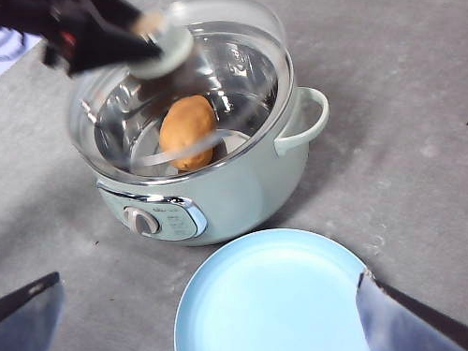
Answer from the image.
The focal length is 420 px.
tool tip to the plate at (279, 326) along axis:
22.0 cm
in-plane offset from the gripper's centerline to the plate at (279, 326):
6.6 cm to the right; 18.5 cm down
claw tip to the golden-brown potato at (187, 129) distance:
34.2 cm
L/R offset from the fingertips to the steamer at (213, 181):
0.3 cm to the right
forward reach from the gripper tips to the steamer at (213, 181):
24.6 cm
